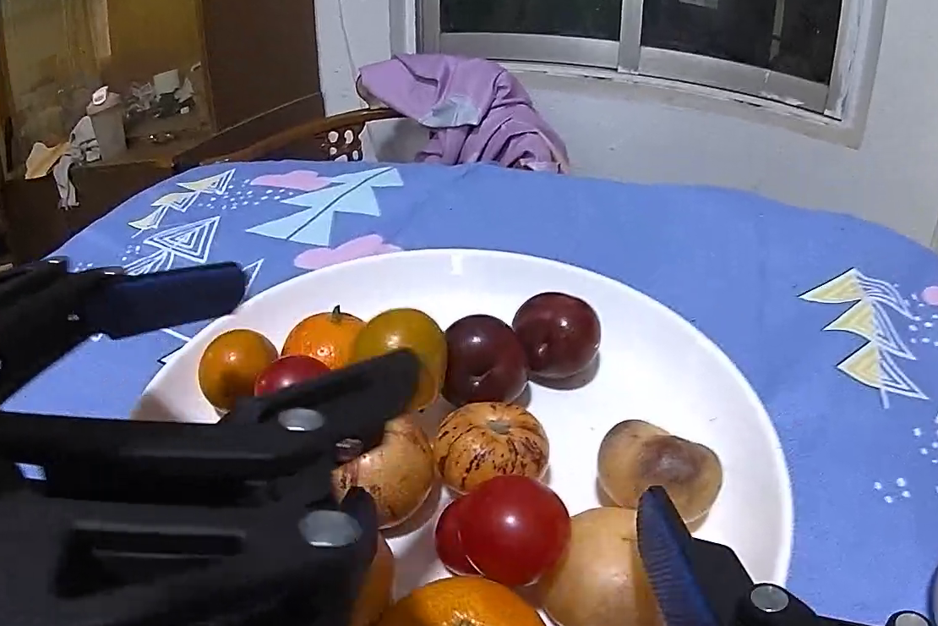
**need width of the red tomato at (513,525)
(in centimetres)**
2.9 centimeters

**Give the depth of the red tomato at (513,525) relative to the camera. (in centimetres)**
12.8 centimeters

